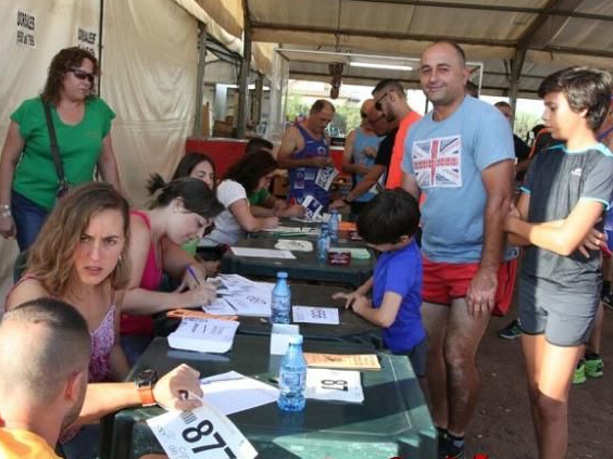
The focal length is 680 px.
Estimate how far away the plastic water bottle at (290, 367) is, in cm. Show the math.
Endpoints: (296, 332), (293, 412)
Physical size: about 19.2 cm
Size in the image = sqrt((296 - 293)^2 + (412 - 332)^2) = 80 px
Depth = focal length * physical size / size in the image = 680 * 19.2 / 80 = 163.2 cm
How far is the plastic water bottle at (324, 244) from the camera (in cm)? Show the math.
Endpoints: (326, 221), (320, 262)
Physical size: about 22.2 cm
Size in the image = sqrt((326 - 320)^2 + (262 - 221)^2) = 41 px
Depth = focal length * physical size / size in the image = 680 * 22.2 / 41 = 368.2 cm
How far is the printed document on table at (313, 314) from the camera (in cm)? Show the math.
Endpoints: (292, 314), (339, 316)
Physical size: about 17.3 cm
Size in the image = sqrt((339 - 292)^2 + (316 - 314)^2) = 47 px
Depth = focal length * physical size / size in the image = 680 * 17.3 / 47 = 250.3 cm
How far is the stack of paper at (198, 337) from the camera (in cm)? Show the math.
Endpoints: (167, 336), (233, 341)
Physical size: about 20.7 cm
Size in the image = sqrt((233 - 167)^2 + (341 - 336)^2) = 66 px
Depth = focal length * physical size / size in the image = 680 * 20.7 / 66 = 213.3 cm
